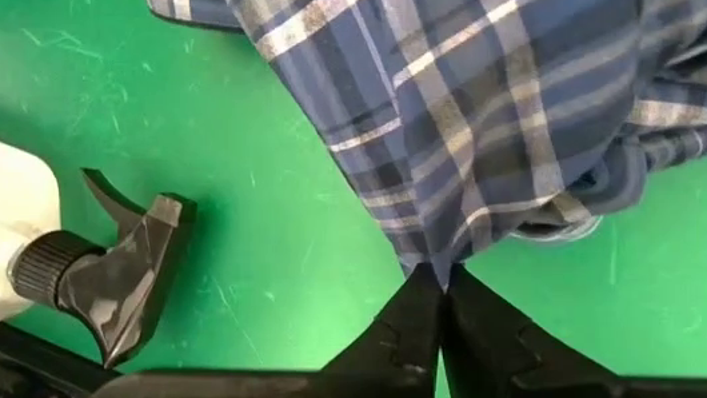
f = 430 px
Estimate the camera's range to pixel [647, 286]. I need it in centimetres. 16.0 cm
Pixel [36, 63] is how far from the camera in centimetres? 22.7 cm
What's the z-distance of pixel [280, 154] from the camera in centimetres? 19.7 cm
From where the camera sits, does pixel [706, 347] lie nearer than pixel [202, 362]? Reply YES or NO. YES
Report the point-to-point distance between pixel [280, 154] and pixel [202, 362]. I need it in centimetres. 11.4 cm
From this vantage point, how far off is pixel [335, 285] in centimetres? 19.7 cm
